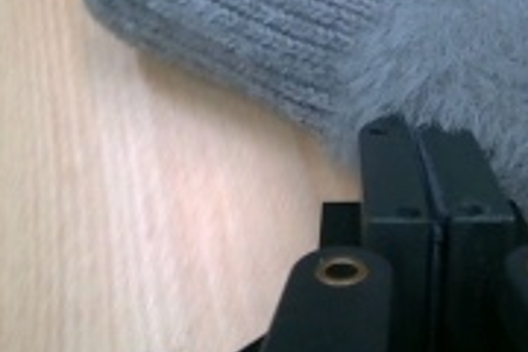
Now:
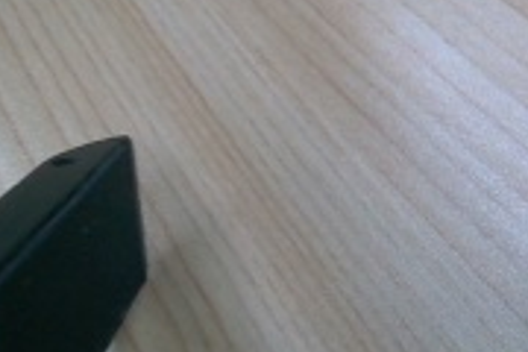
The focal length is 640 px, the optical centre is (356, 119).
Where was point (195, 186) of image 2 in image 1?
out of view
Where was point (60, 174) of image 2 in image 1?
on the gripper
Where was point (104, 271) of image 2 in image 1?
on the gripper
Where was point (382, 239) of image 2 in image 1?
out of view
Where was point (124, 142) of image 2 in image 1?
on the gripper
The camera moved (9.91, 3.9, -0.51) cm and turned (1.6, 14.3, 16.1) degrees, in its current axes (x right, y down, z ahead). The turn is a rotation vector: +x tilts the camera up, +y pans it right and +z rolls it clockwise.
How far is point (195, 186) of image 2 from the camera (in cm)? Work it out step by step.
In image 1: out of view, so can't triangulate
Depth by eye ~ 10.7 cm
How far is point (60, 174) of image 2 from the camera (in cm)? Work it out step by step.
In image 1: it moves with the camera, so can't triangulate
Depth by eye ~ 7.4 cm
